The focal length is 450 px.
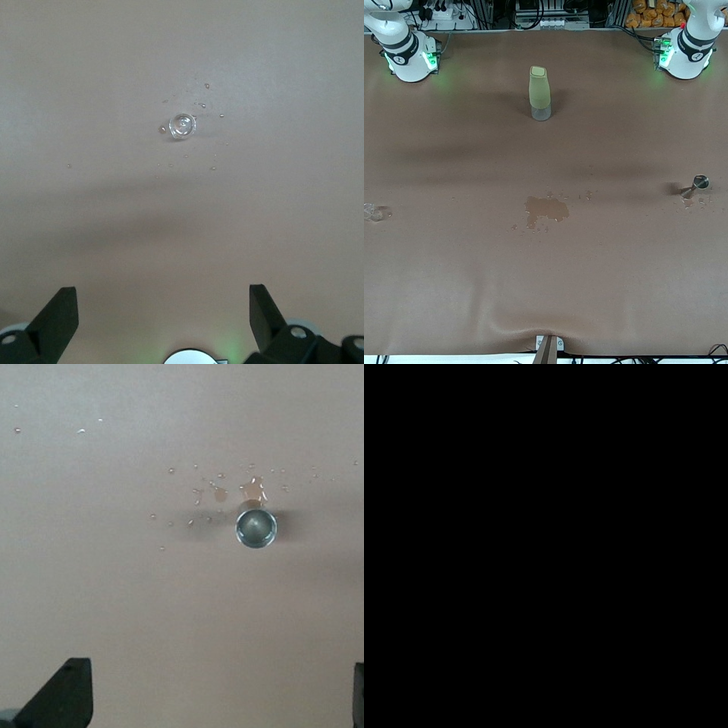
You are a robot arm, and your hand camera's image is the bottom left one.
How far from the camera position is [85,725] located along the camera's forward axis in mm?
155

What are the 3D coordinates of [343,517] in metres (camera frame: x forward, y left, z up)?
(0.608, -0.230, 0.040)

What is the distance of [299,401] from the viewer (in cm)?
58.0

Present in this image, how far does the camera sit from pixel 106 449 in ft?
2.055

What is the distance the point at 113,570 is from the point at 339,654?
1.176ft

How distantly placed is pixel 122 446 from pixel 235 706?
1.387 ft

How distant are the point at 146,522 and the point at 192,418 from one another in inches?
6.28

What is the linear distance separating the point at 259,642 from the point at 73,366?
0.467 meters

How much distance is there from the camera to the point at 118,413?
0.613 metres

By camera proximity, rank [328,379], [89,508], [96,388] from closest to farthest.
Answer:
[328,379], [96,388], [89,508]

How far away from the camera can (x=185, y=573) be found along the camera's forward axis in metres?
0.654

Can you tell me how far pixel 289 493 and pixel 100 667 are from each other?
0.382 m

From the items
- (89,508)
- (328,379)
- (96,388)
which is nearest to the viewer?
(328,379)

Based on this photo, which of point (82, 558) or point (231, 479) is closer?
point (231, 479)

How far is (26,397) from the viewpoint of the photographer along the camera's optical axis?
62.3 cm

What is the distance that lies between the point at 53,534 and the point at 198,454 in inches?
9.23

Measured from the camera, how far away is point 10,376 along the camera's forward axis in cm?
61.9

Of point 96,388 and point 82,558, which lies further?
point 82,558

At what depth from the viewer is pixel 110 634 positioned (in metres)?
0.688

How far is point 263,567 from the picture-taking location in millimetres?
638

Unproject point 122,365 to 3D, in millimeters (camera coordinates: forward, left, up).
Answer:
(598, 79, 242)

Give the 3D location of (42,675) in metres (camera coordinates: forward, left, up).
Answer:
(0.714, 0.203, -0.192)

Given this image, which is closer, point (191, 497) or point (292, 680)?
point (191, 497)
